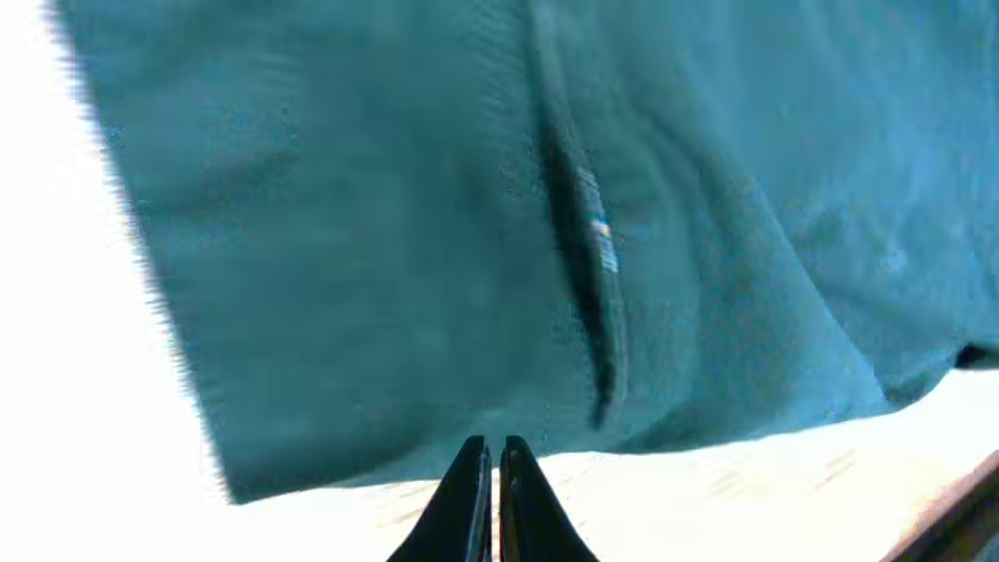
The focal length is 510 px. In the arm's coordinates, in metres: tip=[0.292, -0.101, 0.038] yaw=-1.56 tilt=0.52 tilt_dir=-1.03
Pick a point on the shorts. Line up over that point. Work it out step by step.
Shorts: pixel (467, 234)
Spot straight below the gripper: (416, 371)
Gap right in the image ≈ 0.014 m
Gap up in the image ≈ 0.037 m
Image right, in the arm's axes = (cos(yaw), sin(yaw)) = (cos(-1.56), sin(-1.56)) = (0.011, -1.000)
Image up, in the arm's axes = (-sin(yaw), cos(yaw)) = (1.000, 0.011)
Move = gap right × image right + gap up × image up = 0.014 × (0.011, -1.000) + 0.037 × (1.000, 0.011) = (0.037, -0.014) m
New position = tip + move = (0.292, -0.101) + (0.037, -0.014) = (0.329, -0.115) m
Length of the move = √(0.037² + (-0.014)²) = 0.040 m
Lined up already (within 0.02 m)? 0.040 ≥ 0.02, so no
